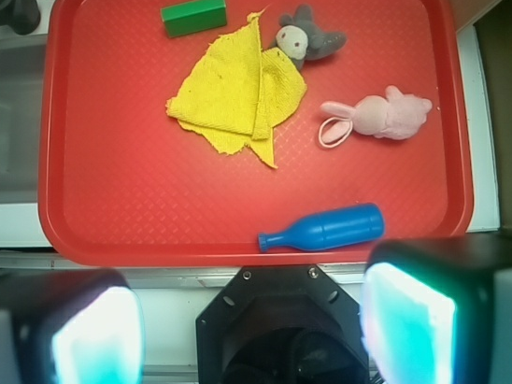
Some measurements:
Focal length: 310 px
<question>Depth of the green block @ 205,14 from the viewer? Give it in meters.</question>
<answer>0.286</answer>
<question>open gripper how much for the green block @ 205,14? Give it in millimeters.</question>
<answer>27</answer>
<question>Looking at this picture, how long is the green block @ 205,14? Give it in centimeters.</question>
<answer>6.0</answer>
